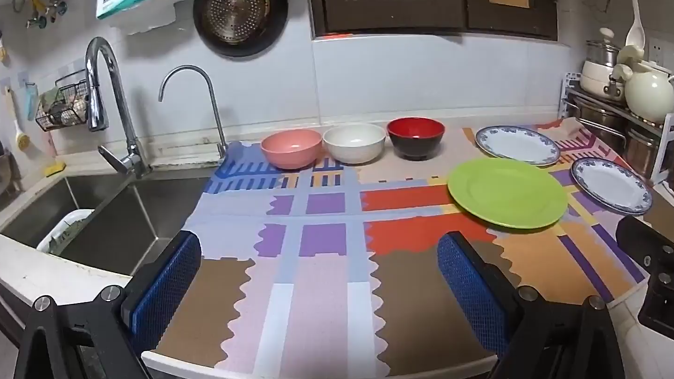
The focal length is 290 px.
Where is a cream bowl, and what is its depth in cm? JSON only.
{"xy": [359, 136], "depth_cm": 62.4}
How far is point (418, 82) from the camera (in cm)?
64.2
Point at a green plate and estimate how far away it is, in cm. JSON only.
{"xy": [507, 193], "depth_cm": 40.0}
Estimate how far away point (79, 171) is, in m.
0.737
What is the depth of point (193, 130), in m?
0.716
